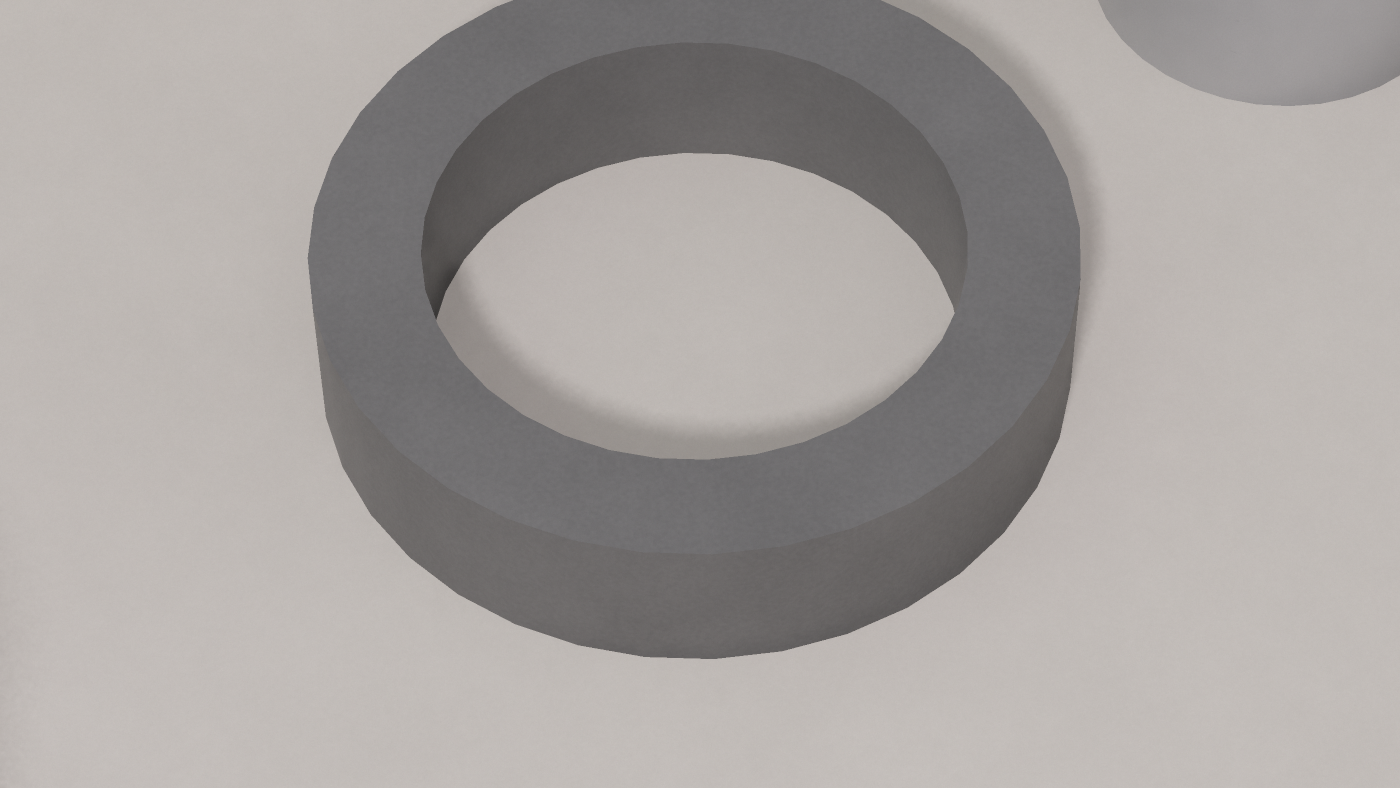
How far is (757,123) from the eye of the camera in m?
0.638

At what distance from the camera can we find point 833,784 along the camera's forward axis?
57.5 cm

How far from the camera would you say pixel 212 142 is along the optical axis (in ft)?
2.123

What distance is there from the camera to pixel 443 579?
23.44 inches

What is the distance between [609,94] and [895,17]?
0.043 meters

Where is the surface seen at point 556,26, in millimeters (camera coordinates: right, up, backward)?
(-21, 53, -628)

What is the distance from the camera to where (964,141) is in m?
0.614

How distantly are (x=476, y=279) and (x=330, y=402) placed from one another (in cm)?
3.7

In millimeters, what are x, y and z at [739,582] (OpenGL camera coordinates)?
(5, -25, -575)

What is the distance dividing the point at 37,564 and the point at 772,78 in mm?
127

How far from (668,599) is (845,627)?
0.027 metres

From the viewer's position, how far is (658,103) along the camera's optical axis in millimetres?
636

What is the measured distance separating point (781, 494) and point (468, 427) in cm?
4.3

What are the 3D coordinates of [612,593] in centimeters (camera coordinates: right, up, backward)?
(-1.2, -2.7, -57.8)

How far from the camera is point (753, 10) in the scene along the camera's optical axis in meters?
0.630

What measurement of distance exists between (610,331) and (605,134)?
0.032 metres

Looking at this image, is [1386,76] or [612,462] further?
[1386,76]

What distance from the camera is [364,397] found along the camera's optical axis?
1.922 ft

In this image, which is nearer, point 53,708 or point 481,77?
point 53,708

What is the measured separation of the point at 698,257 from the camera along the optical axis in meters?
0.632

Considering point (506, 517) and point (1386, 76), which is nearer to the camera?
point (506, 517)
